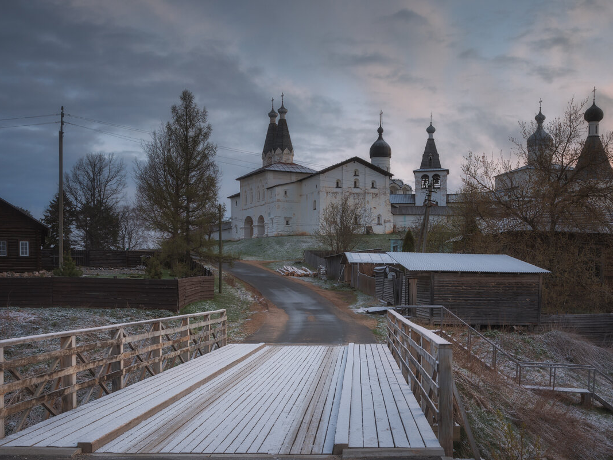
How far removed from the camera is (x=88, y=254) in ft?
137

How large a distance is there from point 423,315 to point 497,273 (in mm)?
3913

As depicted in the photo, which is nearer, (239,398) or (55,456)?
(55,456)

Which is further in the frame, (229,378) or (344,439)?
(229,378)

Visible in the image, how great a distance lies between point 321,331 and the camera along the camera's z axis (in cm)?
2095

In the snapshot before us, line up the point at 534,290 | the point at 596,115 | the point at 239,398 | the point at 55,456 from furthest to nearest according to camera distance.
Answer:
1. the point at 596,115
2. the point at 534,290
3. the point at 239,398
4. the point at 55,456

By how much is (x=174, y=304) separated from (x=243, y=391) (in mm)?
15545

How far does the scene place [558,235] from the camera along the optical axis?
102 ft

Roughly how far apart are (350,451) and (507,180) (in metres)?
30.6

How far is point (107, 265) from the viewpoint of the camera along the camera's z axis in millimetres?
42172

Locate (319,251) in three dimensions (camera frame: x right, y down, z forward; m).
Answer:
(1.32, 2.08, 53.16)

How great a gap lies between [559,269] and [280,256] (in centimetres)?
3588

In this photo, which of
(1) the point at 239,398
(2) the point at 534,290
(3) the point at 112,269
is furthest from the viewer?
(3) the point at 112,269

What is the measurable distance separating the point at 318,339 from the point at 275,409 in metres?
12.3

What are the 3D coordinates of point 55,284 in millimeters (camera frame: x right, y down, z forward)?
(-9997, 2177, 21708)

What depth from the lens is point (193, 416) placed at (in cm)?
644

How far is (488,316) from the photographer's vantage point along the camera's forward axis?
24524 millimetres

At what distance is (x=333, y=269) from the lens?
42690 millimetres

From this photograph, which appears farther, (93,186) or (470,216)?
(93,186)

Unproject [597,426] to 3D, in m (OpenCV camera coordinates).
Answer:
(7.11, 4.79, 13.30)

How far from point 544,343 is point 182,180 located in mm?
20482

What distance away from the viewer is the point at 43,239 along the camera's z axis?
136 feet

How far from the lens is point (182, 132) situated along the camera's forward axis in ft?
106
